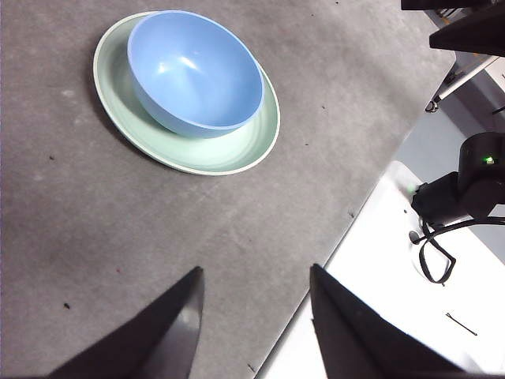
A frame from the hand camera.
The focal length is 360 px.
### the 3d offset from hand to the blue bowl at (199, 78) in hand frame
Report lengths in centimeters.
left by 6.8, up by 4.7, forward by 31.8

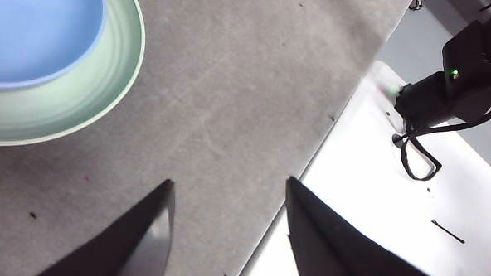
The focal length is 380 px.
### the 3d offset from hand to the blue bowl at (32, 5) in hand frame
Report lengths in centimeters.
left by 15.9, up by 3.6, forward by 20.3

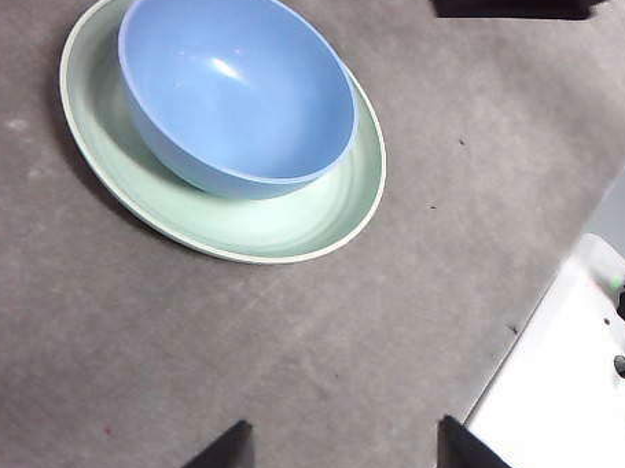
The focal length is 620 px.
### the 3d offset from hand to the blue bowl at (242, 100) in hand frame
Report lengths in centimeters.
left by 6.9, up by 4.3, forward by 31.5

